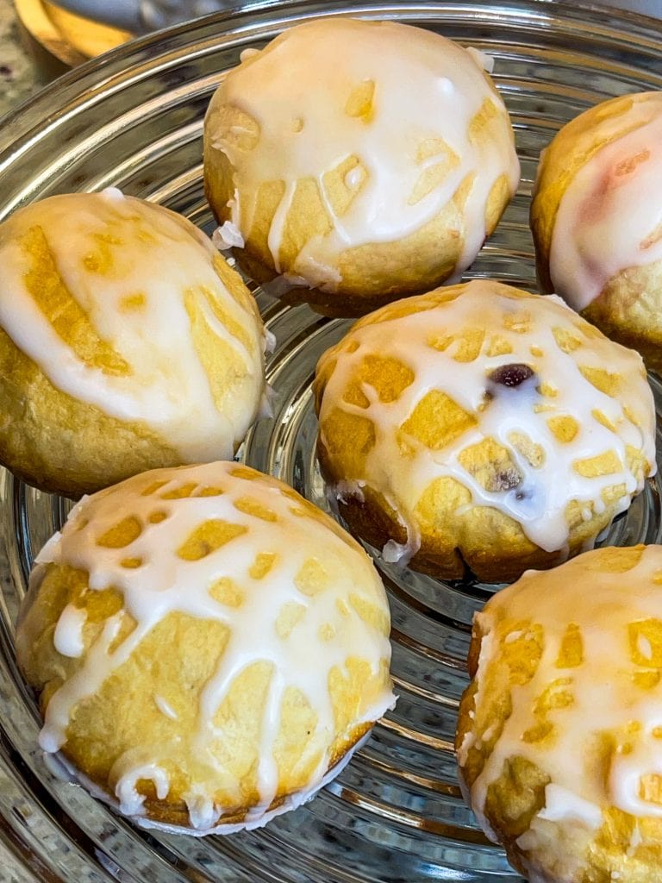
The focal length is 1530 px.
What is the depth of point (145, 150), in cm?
39.2
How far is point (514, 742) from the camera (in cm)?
28.6
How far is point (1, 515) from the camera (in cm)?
34.4
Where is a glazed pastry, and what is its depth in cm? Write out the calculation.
Position in the image: (204, 648)
Edge pixels: (42, 553), (363, 735)
Span in pixels = √((363 - 42)² + (735 - 553)²) = 369 px
Physical span ≈ 7.0 cm
Distance = focal length × physical span / span in pixels = 1530 × 7.0 / 369 = 29.0 cm
